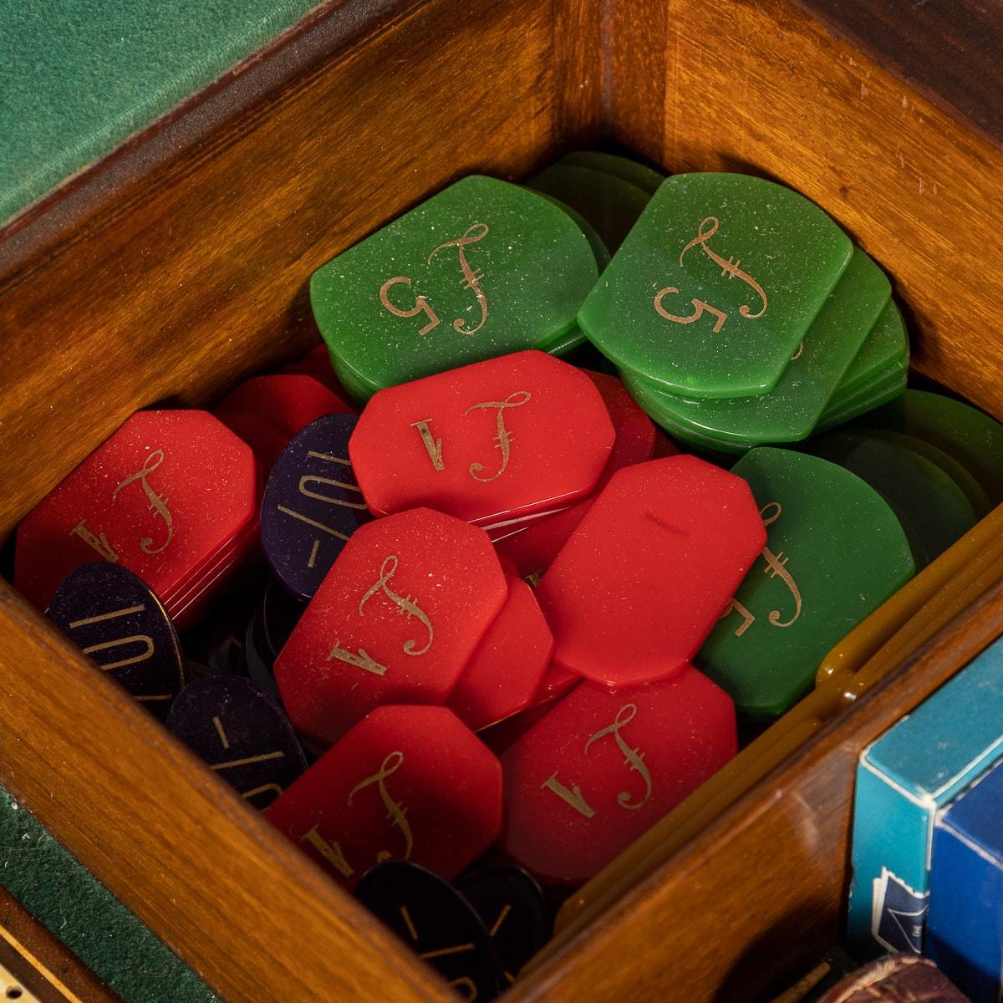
From one end to the other, the speckled green plastic chip located at column 452, row 284 is roughly 0.043 m.
The speckled green plastic chip located at column 452, row 284 is at a depth of 0.352 m.
